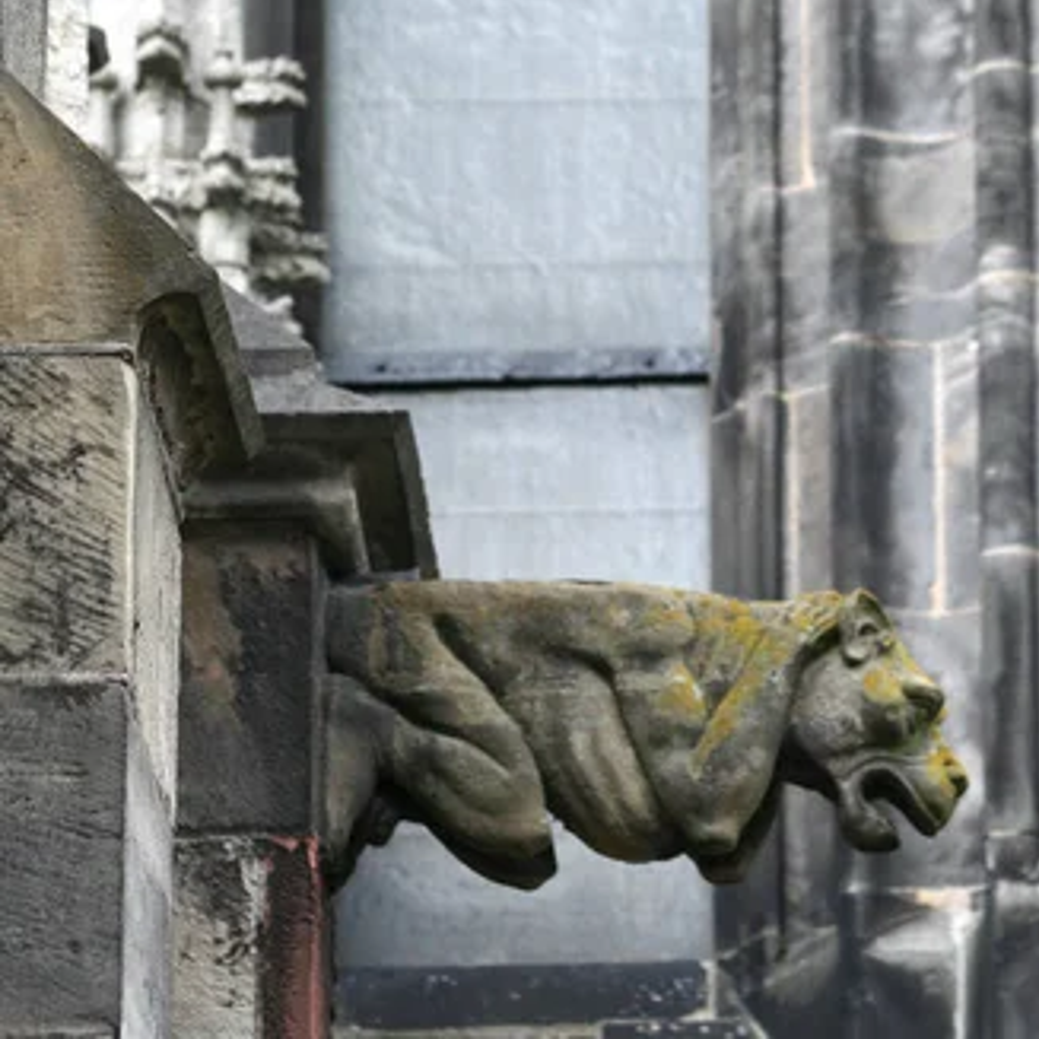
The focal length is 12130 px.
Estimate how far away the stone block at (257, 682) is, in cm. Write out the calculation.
Edge pixels: (247, 529), (247, 835)
Real size ≈ 24.0 cm
Size in the image = 835 - 529 = 306 px
Depth = focal length · real size / size in the image = 12130 · 24.0 / 306 = 951.4 cm
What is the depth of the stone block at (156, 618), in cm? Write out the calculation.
Edge pixels: (156, 420), (153, 777)
Real size ≈ 22.5 cm
Size in the image = √((156 - 153)² + (777 - 420)²) = 357 px
Depth = focal length · real size / size in the image = 12130 · 22.5 / 357 = 764.5 cm
